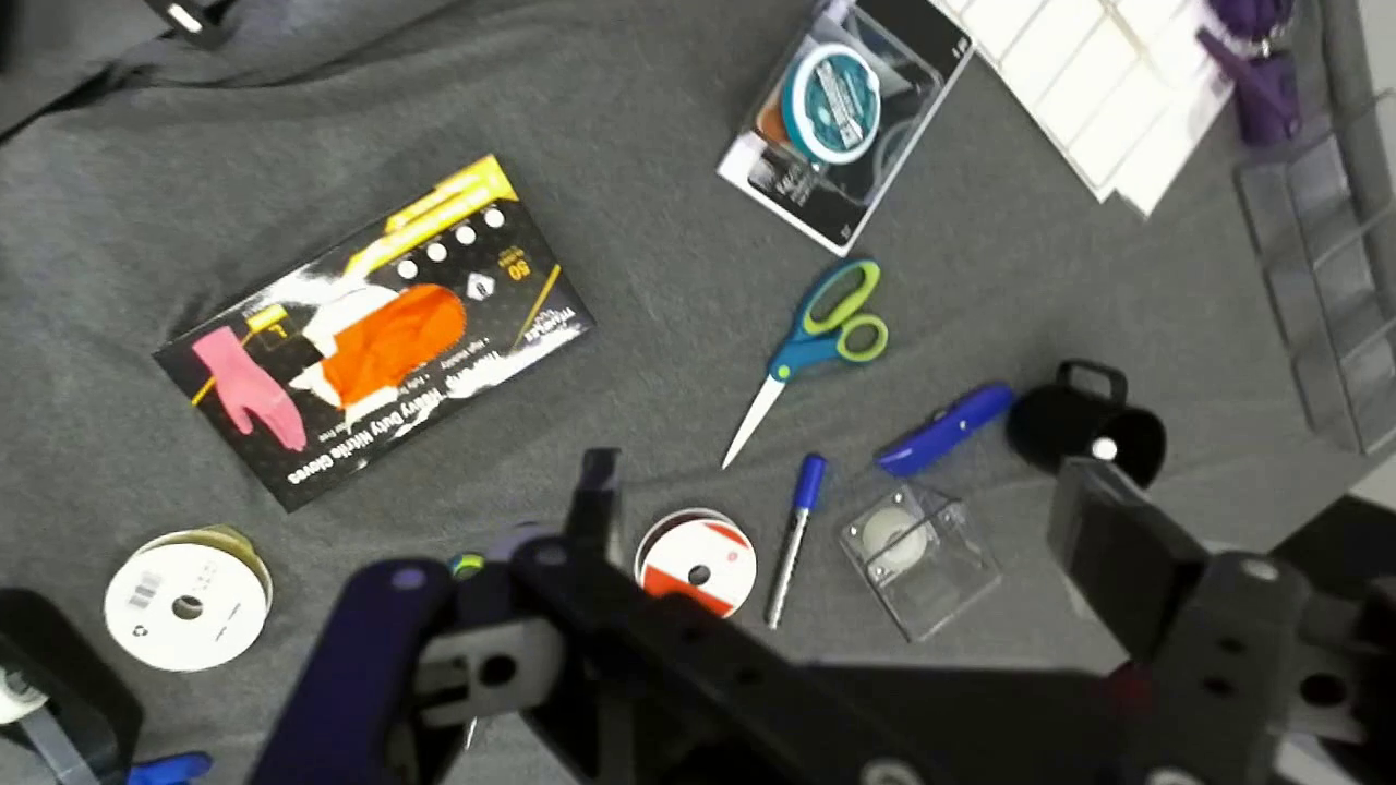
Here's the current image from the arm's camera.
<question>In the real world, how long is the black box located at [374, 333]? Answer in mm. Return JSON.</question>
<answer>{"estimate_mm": 241}</answer>
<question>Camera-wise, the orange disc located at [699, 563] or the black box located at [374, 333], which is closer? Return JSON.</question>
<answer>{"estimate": "black box"}</answer>
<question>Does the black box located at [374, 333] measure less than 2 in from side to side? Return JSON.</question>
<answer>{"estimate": false}</answer>
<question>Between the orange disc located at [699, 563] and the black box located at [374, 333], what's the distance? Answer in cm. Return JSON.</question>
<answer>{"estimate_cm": 31.5}</answer>
